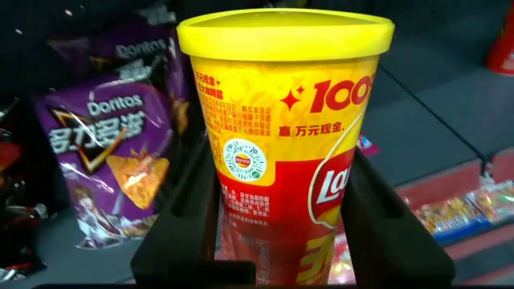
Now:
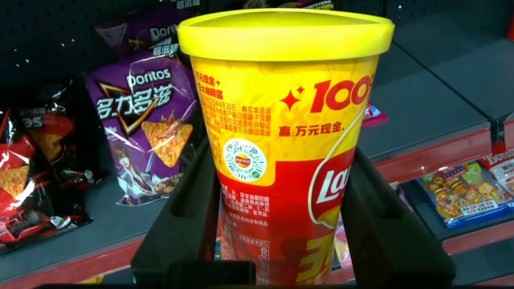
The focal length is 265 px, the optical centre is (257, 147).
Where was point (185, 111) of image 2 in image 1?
[160, 144]
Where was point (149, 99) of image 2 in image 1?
[116, 130]
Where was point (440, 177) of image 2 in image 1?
hidden
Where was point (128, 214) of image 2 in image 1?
[92, 257]
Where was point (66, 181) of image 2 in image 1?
[11, 220]
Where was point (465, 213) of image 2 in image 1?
[440, 230]
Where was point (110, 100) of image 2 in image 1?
[66, 131]
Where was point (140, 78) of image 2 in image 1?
[104, 105]
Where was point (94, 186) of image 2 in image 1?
[48, 222]
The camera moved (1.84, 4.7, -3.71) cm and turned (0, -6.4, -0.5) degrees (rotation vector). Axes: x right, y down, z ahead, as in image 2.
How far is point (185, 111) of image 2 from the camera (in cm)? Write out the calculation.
In image 1: (160, 144)
Lens distortion: small
With the camera's turn undone = (160, 144) rotated by (0, 6.4, 0.5) degrees = (192, 143)
Shift in y = 143 - 111 = 32 px
Pixels from centre = 143 - 147 = -4 px
Depth = (focal length * move down - pixels from centre * move ahead) / shift = (265 * 4.7 - (-4) * (-3.71)) / 32 = (1245.5 - 14.84) / 32 = 1230.66 / 32 = 38.5 cm
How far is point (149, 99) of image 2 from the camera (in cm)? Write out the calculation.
In image 1: (116, 130)
Lens distortion: small
With the camera's turn undone = (116, 130) rotated by (0, 6.4, 0.5) degrees = (152, 130)
Shift in y = 130 - 99 = 31 px
Pixels from centre = 130 - 147 = -17 px
Depth = (focal length * move down - pixels from centre * move ahead) / shift = (265 * 4.7 - (-17) * (-3.71)) / 31 = (1245.5 - 63.07) / 31 = 1182.43 / 31 = 38.1 cm
